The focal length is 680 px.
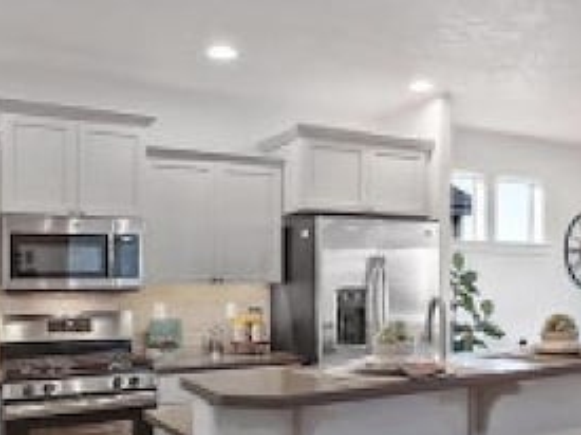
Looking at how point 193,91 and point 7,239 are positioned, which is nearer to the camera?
point 7,239

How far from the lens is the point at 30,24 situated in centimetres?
399

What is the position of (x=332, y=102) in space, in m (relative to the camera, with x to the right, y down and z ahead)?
(0.35, -0.87, 5.40)

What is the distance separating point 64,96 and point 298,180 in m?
1.62

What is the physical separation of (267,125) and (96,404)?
2461 mm

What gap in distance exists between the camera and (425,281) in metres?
4.87

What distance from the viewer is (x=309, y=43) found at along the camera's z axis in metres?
4.11

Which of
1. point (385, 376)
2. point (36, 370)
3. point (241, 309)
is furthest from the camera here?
point (241, 309)

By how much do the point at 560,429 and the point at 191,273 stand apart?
282cm

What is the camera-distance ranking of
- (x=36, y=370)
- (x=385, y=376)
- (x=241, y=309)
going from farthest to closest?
(x=241, y=309) > (x=36, y=370) > (x=385, y=376)

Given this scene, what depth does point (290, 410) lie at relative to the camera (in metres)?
1.98

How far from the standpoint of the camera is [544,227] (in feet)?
21.2

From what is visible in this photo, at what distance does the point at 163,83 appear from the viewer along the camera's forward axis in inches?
198

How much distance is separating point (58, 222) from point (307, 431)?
9.07 ft

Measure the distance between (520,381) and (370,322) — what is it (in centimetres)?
237

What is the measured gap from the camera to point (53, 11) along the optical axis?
3814mm

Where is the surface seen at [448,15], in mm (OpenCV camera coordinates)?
(839, -1041, 3610)

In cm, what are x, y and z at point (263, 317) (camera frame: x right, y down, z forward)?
(-19, 75, 505)

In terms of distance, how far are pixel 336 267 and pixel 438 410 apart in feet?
7.88

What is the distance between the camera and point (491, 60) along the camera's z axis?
14.0 feet

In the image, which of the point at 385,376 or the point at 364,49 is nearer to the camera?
the point at 385,376

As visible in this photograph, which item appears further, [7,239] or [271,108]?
[271,108]

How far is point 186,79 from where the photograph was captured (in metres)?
4.91
